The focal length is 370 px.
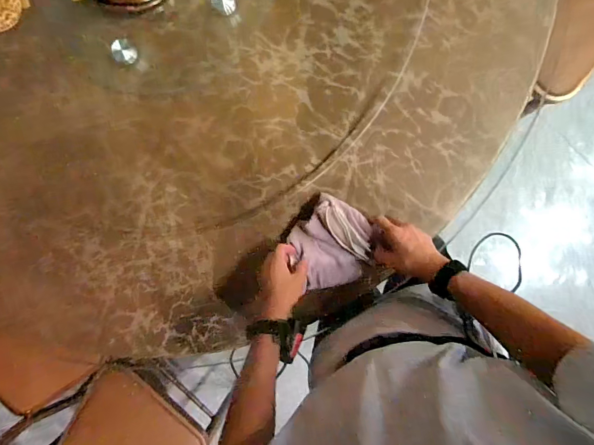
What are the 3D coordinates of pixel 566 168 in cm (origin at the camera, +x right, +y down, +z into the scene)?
(119.2, -24.1, 165.0)

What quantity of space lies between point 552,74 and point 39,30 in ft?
4.599

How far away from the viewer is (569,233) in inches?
58.79

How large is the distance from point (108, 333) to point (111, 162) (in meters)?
0.337

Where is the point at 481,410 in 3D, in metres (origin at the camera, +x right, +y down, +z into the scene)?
(0.169, 0.173, 0.343)

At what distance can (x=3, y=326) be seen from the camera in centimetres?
107.8

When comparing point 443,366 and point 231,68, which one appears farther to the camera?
point 231,68

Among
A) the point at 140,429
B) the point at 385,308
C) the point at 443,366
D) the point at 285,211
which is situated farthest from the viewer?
the point at 140,429

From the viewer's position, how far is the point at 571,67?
114.3 centimetres

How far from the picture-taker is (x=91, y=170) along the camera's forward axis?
0.733 metres

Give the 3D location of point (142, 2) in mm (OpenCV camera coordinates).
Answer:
(-302, -431, 728)

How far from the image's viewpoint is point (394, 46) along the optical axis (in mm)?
676

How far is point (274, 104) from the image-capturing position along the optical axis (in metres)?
0.697

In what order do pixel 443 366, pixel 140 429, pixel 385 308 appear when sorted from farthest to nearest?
1. pixel 140 429
2. pixel 385 308
3. pixel 443 366

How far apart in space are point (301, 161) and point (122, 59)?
1.290 feet

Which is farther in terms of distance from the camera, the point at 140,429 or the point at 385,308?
the point at 140,429

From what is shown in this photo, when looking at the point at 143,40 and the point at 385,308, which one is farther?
the point at 143,40

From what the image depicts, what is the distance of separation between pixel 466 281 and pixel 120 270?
2.024ft

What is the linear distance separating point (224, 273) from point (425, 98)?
19.67 inches

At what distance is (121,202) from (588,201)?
1703 millimetres

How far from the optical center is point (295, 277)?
0.713 metres

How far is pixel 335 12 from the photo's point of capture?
0.688 meters

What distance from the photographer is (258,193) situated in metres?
0.709
